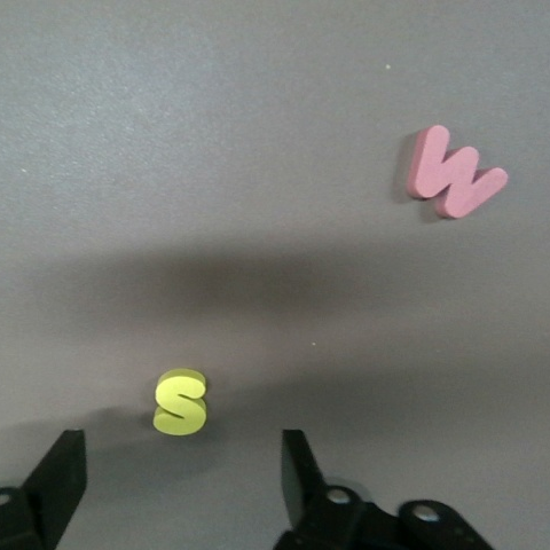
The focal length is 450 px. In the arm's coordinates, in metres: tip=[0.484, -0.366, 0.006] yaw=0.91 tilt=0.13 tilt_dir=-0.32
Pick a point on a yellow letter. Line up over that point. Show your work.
Yellow letter: pixel (180, 415)
Going straight down, the gripper lands at: (183, 435)
Gap right in the picture ~ -0.001 m
Gap up in the picture ~ 0.008 m
Picture right, in the arm's axes = (cos(yaw), sin(yaw)) = (cos(0.91), sin(0.91)) = (0.614, 0.790)
Picture up, in the arm's axes = (-sin(yaw), cos(yaw)) = (-0.790, 0.614)
Move = gap right * picture right + gap up * picture up = -0.001 * (0.614, 0.790) + 0.008 * (-0.790, 0.614) = (-0.007, 0.004) m
Goal = tip + move = (0.484, -0.366) + (-0.007, 0.004) = (0.477, -0.362) m
Distance to move = sqrt((-0.007)**2 + 0.004**2) = 0.008 m
Lined up before moving (within 0.02 m)? 0.008 < 0.02, so yes
